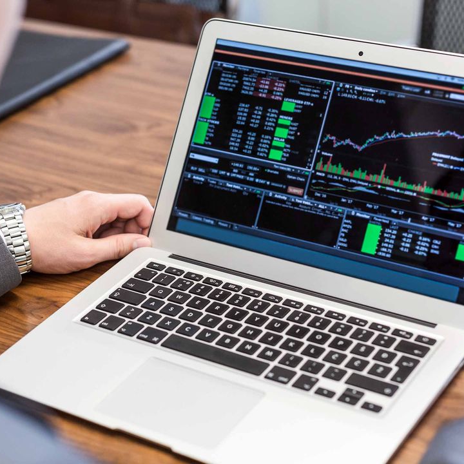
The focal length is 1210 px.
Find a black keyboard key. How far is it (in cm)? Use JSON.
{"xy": [216, 355], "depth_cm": 95.6}
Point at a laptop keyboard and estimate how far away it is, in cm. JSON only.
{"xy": [265, 335], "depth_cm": 97.0}
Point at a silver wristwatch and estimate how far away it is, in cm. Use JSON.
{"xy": [13, 232], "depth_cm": 108.7}
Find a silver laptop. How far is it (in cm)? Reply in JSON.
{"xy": [299, 255], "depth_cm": 104.4}
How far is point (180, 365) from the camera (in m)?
0.954
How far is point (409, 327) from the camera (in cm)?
97.5
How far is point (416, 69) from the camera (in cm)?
102.5
